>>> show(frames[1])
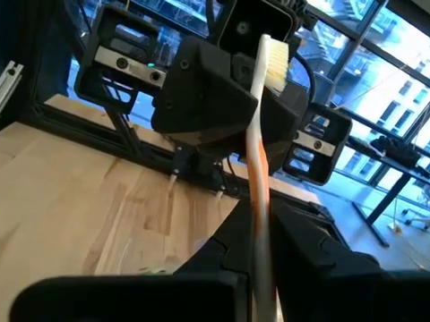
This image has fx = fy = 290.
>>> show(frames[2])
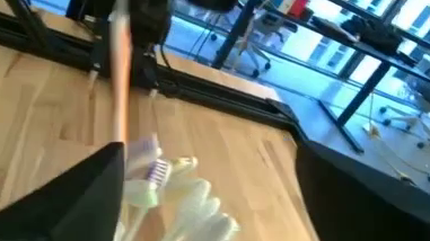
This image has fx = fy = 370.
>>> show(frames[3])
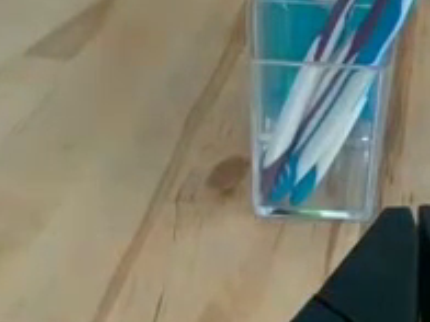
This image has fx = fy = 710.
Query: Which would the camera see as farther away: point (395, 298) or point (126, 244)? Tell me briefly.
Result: Farther: point (126, 244)
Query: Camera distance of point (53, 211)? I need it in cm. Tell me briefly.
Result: Its depth is about 32.8cm.
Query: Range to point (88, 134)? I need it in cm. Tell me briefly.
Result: Estimated at 37.4cm.
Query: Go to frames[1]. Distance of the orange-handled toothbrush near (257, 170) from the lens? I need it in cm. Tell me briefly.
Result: Approximately 10.2cm.
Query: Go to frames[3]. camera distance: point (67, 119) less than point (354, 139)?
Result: No
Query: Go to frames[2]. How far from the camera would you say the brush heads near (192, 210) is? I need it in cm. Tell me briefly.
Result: Somewhere near 22.9cm.
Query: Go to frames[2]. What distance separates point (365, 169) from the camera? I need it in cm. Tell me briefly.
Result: 8.8cm.
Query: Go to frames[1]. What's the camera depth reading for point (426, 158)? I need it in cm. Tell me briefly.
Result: About 385.4cm.
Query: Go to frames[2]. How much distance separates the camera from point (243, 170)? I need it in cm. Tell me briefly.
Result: Looks like 58.0cm.
